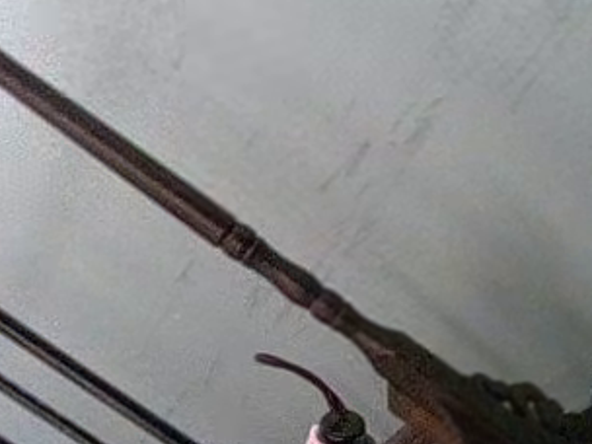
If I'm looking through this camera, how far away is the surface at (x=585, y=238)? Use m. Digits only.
0.356

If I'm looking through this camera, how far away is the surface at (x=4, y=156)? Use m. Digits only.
0.444

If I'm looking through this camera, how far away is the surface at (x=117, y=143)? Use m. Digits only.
0.273

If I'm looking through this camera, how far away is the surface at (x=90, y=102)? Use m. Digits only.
0.404

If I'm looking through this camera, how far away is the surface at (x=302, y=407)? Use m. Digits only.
0.478

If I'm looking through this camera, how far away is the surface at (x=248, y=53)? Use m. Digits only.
0.363

